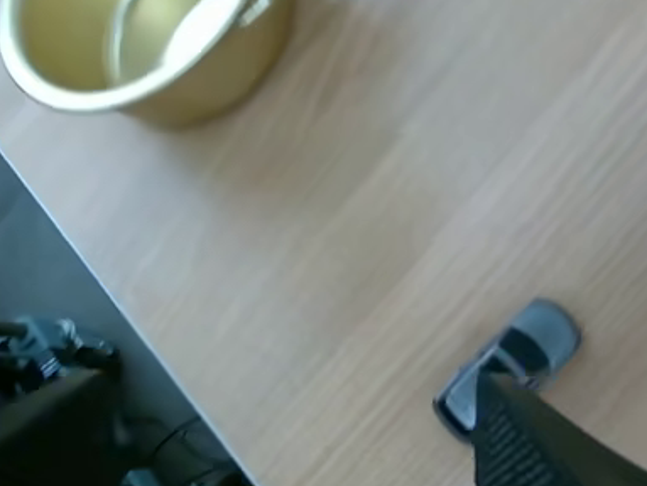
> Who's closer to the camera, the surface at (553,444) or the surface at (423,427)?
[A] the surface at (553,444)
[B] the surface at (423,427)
[A]
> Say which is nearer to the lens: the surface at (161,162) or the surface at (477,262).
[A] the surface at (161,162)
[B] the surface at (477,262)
[B]
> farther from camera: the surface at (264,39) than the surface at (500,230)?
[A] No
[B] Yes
[B]
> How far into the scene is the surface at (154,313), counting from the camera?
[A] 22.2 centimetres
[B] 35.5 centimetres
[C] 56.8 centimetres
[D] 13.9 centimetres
[B]
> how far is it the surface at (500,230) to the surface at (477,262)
1.8 centimetres
